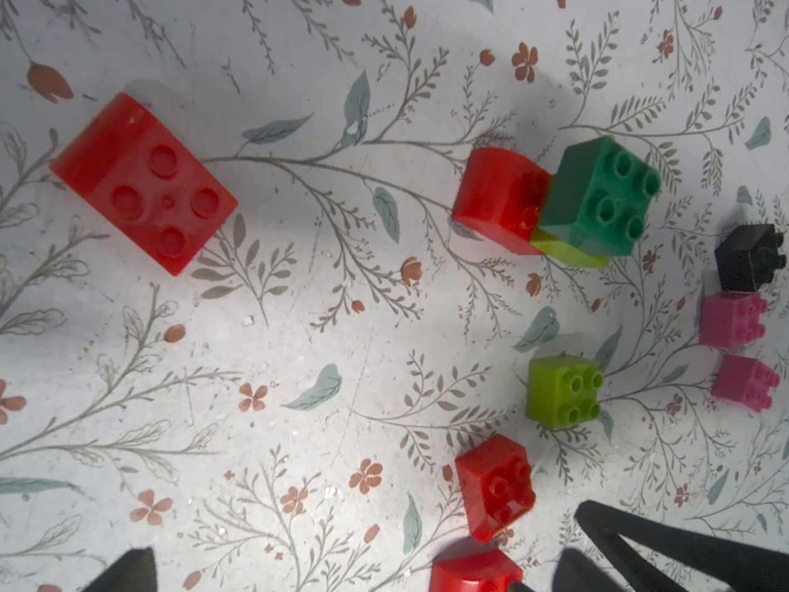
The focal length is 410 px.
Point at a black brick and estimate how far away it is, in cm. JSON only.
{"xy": [750, 257], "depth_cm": 27.2}
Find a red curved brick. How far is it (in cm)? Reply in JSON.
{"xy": [501, 200], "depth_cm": 18.2}
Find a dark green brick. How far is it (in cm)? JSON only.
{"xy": [599, 194], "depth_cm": 15.3}
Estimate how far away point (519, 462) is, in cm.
21.3
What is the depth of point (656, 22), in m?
0.230
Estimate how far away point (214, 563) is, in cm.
17.4
